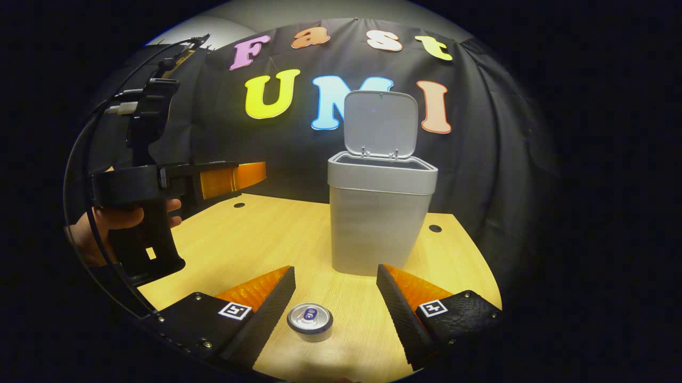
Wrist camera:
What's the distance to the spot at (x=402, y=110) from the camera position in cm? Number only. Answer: 34.9
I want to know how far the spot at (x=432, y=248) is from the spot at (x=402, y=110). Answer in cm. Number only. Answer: 45.6
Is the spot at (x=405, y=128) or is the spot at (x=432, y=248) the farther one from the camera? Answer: spot at (x=432, y=248)
